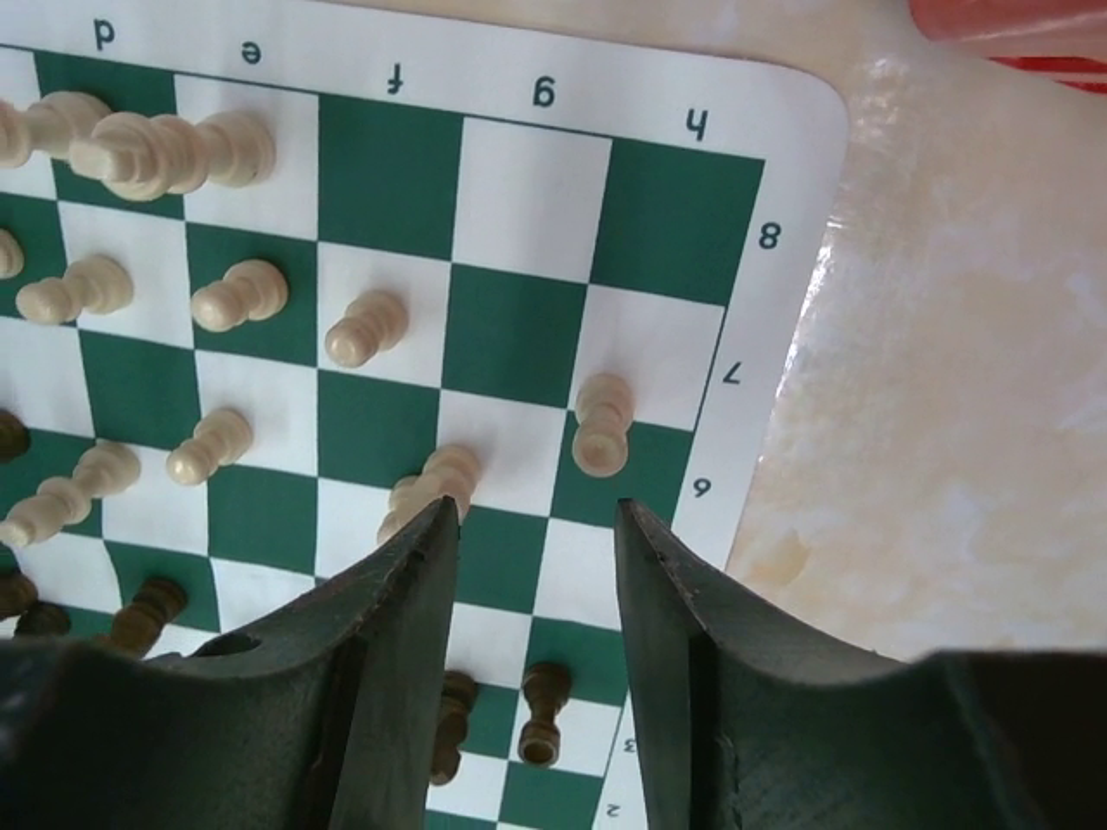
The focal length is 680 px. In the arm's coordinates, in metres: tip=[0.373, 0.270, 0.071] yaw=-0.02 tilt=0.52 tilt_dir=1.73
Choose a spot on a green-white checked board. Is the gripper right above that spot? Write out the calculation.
Green-white checked board: at (578, 208)
Where the gripper would land: (557, 425)
Error right in the image: about 0.005 m
Error up in the image: about 0.061 m
Image right, in the arm's axes = (cos(yaw), sin(yaw)) = (cos(-0.02), sin(-0.02)) = (1.000, -0.020)
Image up, in the arm's axes = (-sin(yaw), cos(yaw)) = (0.020, 1.000)
Move = error right * image right + error up * image up = 0.005 * (1.000, -0.020) + 0.061 * (0.020, 1.000) = (0.006, 0.061) m
Target = tip + move = (0.373, 0.270) + (0.006, 0.061) = (0.379, 0.331) m
Length of the move = sqrt(0.006^2 + 0.061^2) = 0.061 m
Lined up (within 0.02 m)? 0.061 >= 0.02, so no
